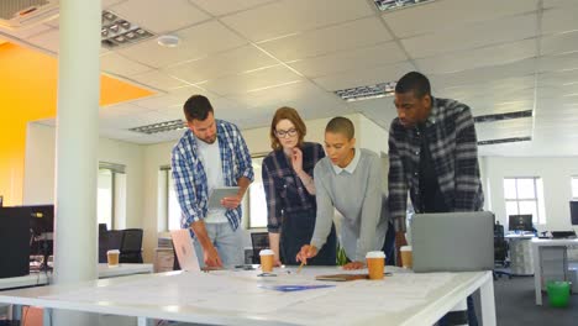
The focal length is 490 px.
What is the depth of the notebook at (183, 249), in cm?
203.9
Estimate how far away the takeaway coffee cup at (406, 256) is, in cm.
184.4
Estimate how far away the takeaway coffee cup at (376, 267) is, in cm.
150.9
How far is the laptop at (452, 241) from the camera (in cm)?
160.8
